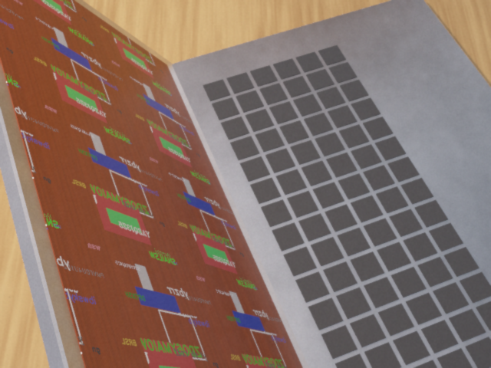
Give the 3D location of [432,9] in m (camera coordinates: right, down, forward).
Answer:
(0.156, -0.146, 0.578)

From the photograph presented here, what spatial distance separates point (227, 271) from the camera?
386mm

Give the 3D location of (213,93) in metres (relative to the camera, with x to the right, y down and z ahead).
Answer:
(-0.024, -0.067, 0.512)

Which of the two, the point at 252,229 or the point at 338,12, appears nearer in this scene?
the point at 252,229

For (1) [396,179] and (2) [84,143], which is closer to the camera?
(2) [84,143]

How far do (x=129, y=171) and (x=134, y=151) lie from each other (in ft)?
0.075

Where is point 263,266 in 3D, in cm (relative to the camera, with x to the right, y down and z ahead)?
(1.1, 5.2, 43.7)

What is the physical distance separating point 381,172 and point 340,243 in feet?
0.206

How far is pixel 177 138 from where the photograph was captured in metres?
0.445

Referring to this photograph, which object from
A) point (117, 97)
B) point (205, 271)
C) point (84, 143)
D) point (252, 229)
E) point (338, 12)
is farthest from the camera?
point (338, 12)

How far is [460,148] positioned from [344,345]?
17.1 centimetres

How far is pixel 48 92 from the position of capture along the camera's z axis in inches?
13.26

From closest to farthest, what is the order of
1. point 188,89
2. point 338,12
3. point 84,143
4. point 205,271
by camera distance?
1. point 84,143
2. point 205,271
3. point 188,89
4. point 338,12

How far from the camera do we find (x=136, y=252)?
315 millimetres

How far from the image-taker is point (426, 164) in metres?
0.479

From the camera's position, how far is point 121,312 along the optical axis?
0.910 feet

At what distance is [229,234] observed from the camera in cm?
42.0

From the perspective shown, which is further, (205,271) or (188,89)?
(188,89)

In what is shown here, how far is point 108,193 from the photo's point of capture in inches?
12.85

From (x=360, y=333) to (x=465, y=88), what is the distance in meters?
0.214

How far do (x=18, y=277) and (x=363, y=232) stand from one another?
0.225 meters

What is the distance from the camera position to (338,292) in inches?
16.83

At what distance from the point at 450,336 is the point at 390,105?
6.99 inches
